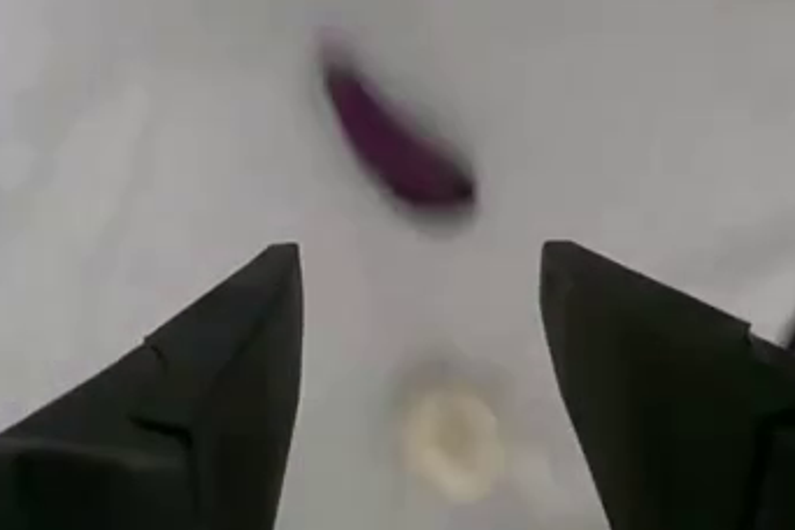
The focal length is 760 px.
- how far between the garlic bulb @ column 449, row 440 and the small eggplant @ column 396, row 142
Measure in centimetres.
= 11.4
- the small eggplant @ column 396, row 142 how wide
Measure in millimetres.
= 16
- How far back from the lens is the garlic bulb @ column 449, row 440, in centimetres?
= 25.9
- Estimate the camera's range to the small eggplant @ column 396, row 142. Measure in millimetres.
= 214
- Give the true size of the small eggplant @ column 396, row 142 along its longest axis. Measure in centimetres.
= 5.3
